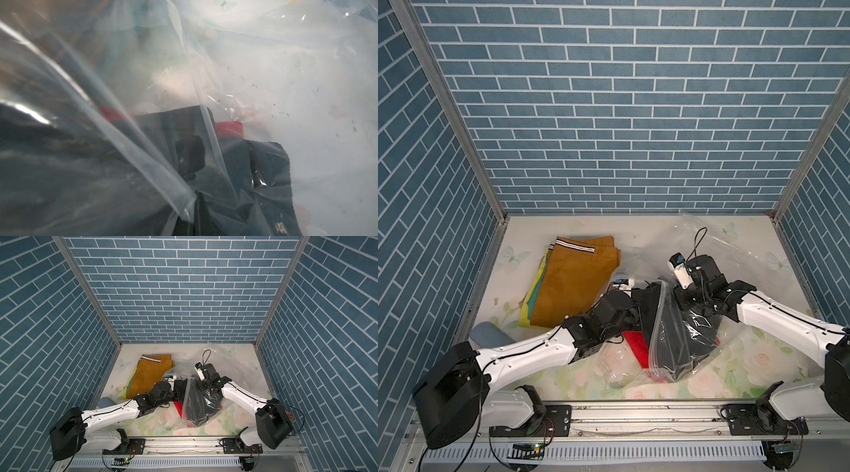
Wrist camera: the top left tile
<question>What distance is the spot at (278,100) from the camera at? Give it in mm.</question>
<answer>233</answer>
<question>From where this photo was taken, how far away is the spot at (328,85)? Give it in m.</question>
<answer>0.240</answer>
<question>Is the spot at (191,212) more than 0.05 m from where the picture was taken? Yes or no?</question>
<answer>Yes.</answer>
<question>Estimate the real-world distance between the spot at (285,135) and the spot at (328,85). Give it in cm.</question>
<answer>12.8</answer>
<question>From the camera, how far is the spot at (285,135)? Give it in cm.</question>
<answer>21.9</answer>
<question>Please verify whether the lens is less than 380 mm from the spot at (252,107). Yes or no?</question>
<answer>Yes.</answer>
